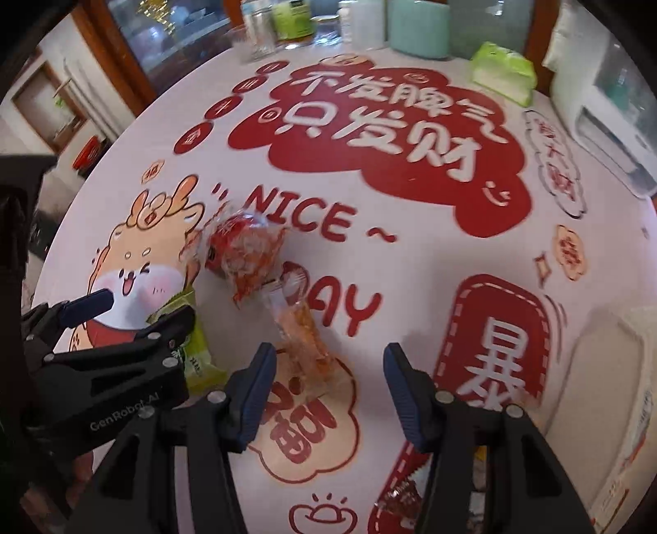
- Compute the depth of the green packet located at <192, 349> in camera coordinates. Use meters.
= 0.141
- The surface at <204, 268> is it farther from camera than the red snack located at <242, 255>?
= Yes
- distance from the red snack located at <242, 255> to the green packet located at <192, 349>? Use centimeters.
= 7.0
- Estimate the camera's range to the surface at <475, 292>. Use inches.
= 5.9
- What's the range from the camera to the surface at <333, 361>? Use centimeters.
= 14.7
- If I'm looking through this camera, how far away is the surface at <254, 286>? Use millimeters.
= 154
